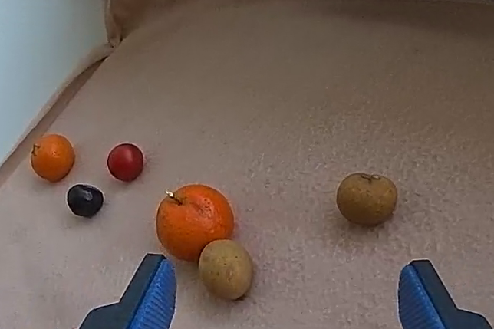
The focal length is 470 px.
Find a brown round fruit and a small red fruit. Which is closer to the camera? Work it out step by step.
Brown round fruit: at (366, 200), depth ≈ 20.7 cm
Small red fruit: at (123, 159), depth ≈ 30.2 cm
Compare the depths: 20.7 < 30.2
Closer: brown round fruit
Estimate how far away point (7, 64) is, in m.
0.37
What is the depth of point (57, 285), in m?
0.27
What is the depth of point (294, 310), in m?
0.20
